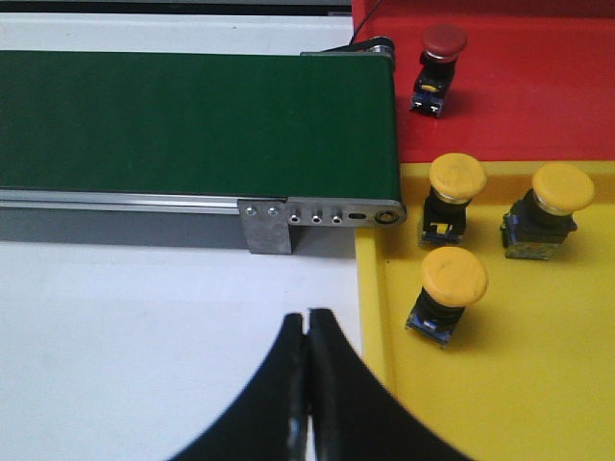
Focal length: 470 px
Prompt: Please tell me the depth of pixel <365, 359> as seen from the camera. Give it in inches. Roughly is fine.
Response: 12 in

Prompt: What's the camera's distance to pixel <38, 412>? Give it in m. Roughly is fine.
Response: 0.31 m

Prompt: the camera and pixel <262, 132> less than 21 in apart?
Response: yes

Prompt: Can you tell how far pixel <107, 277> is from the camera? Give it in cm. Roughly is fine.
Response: 37 cm

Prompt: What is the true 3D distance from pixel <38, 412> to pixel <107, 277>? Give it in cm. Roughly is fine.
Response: 10 cm

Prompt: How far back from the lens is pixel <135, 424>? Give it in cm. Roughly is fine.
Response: 31 cm

